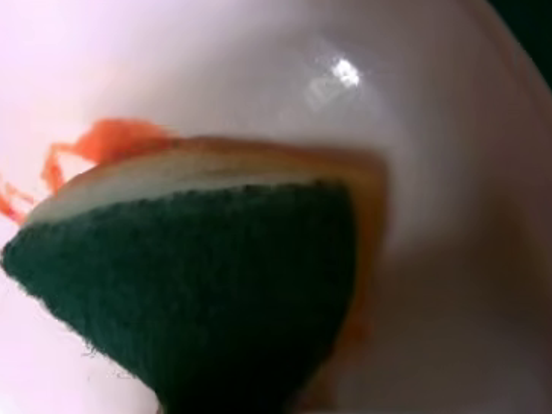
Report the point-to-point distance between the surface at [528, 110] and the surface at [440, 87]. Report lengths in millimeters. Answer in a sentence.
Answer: That's roughly 11 mm.
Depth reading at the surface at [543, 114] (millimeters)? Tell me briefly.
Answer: Looks like 68 mm.
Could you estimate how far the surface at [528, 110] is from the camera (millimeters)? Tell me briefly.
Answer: 69 mm or so.
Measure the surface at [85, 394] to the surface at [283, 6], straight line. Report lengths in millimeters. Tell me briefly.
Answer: Estimated: 97 mm.
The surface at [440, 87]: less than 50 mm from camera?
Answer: Nope
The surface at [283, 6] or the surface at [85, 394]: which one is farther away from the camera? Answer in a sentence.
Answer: It would be the surface at [85, 394].
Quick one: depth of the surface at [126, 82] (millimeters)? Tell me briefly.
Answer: Close to 86 mm.
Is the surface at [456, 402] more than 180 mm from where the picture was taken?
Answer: Nope
